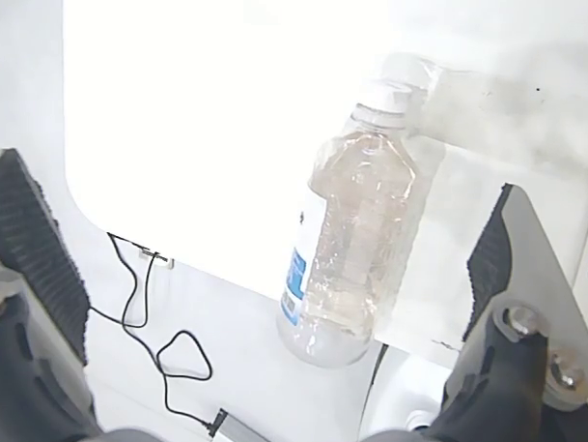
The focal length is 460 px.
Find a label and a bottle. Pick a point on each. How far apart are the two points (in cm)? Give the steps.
Label: pixel (314, 206), depth ~ 26.9 cm
Bottle: pixel (344, 274), depth ~ 28.5 cm
Difference in the image plane ~ 4.8 cm
Depth difference = 28.5 - 26.9 = 1.6 cm
Straight-line distance = sqrt(difference in the image plane**2 + depth difference**2) = sqrt(4.8**2 + 1.6**2) = 5.1 cm
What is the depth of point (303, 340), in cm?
29.2
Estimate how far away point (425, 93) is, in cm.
27.9
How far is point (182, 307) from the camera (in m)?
1.23
